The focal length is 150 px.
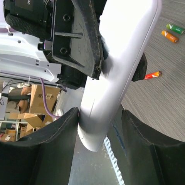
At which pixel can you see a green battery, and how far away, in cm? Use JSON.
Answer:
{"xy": [175, 29], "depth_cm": 27.2}

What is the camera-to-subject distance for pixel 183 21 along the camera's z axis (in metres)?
0.270

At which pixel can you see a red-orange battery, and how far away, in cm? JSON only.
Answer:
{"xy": [152, 75], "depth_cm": 30.8}

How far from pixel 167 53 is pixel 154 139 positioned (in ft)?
0.897

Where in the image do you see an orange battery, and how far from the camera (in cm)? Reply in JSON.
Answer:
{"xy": [169, 36], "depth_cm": 28.1}

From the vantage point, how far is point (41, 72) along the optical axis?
42.1 cm

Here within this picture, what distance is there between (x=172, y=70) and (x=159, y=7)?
0.794 feet

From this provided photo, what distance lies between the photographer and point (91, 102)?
11.6cm

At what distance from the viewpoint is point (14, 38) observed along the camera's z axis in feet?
0.911

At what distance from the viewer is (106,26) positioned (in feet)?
0.289

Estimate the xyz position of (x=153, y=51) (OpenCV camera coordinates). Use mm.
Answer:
(136, -91, 326)

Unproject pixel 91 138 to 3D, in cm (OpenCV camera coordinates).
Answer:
(-0.1, 4.0, 13.4)

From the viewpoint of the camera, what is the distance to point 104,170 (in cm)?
42.0

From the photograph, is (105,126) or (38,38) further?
(38,38)

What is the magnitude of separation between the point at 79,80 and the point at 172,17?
11.85 inches

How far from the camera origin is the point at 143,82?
0.342m

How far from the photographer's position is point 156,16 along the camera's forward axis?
0.070m

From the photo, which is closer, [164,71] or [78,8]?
[78,8]

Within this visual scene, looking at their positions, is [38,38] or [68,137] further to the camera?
[38,38]

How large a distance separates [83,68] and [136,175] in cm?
7.2
